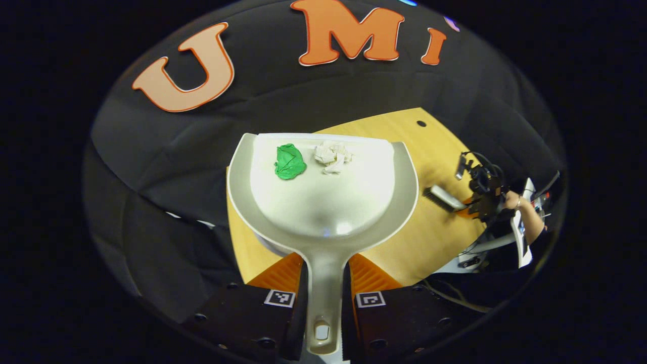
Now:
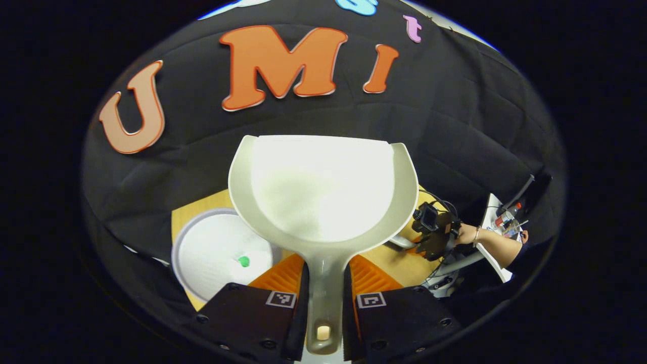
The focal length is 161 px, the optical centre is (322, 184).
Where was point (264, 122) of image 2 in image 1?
[335, 78]
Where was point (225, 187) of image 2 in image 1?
hidden
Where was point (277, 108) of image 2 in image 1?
[348, 67]
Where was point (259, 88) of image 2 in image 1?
[333, 48]
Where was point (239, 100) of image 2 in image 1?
[315, 57]
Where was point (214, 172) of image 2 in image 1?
[280, 124]
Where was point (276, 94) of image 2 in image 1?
[348, 55]
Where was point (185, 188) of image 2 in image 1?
hidden
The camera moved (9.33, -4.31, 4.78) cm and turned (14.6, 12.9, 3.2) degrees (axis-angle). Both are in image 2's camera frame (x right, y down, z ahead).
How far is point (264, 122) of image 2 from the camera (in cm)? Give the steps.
Same point in image 1: (335, 78)
Lens distortion: too large to triangulate
Depth by eye ≈ 40.2 cm
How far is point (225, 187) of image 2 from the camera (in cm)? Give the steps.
Same point in image 1: hidden, so can't triangulate
Depth by eye ≈ 48.8 cm
